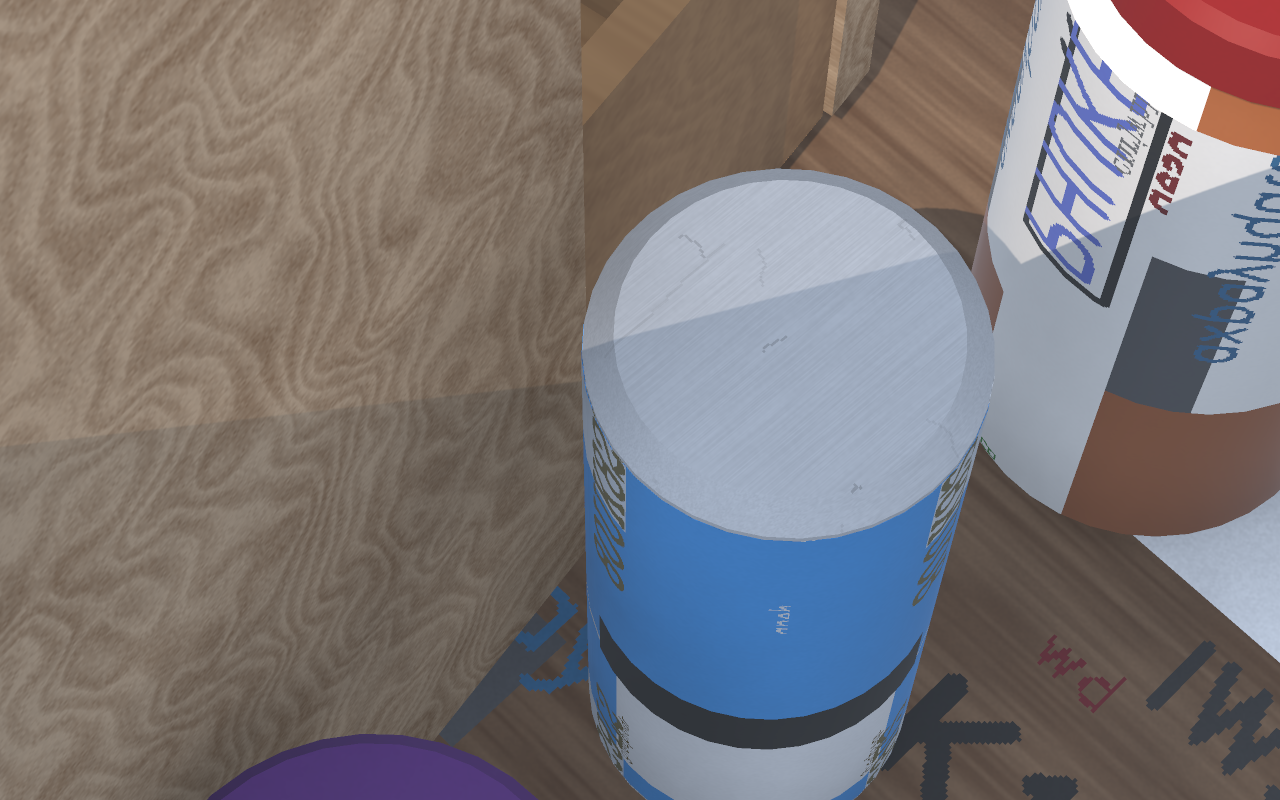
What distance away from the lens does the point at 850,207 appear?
0.375 m

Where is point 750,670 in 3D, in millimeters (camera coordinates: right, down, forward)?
(15, 38, 402)

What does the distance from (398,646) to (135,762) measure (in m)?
0.076

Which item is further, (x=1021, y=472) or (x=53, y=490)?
(x=1021, y=472)

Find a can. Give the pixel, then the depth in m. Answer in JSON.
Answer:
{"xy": [772, 480], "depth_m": 0.358}

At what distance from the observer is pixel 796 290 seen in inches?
14.56

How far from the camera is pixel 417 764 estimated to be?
380 millimetres

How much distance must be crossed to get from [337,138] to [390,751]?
10.4 cm

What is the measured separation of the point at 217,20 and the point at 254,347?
6.0cm

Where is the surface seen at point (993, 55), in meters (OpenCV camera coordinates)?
(0.066, -0.065, 0.543)

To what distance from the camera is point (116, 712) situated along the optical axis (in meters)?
0.349

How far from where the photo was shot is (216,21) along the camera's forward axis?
0.883 feet

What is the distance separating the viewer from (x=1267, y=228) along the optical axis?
1.301 ft

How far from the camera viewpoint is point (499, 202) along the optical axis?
0.363 m

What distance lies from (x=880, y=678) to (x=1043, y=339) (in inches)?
2.58

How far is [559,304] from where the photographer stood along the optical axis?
1.337 feet

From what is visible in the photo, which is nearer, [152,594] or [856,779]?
[152,594]

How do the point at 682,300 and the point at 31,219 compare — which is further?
the point at 682,300
